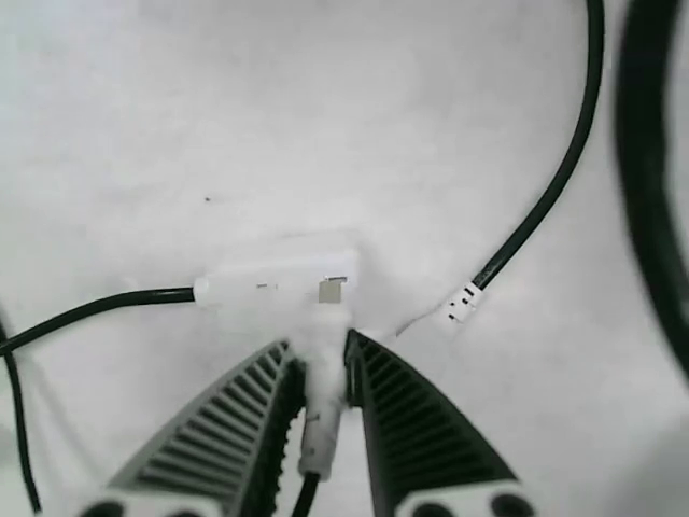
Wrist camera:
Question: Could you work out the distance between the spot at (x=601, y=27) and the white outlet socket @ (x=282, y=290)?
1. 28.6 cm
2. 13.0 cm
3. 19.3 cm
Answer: 2

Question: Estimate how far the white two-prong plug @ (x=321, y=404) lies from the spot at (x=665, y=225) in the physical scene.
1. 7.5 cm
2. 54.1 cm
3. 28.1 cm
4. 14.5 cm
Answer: 4

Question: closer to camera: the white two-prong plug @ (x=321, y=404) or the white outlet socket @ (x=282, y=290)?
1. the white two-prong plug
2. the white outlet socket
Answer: 1

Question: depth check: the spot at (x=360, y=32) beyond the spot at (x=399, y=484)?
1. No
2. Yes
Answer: 2

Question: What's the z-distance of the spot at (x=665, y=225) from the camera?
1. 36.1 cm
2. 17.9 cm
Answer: 2

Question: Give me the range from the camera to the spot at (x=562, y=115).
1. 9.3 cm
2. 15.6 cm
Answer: 2

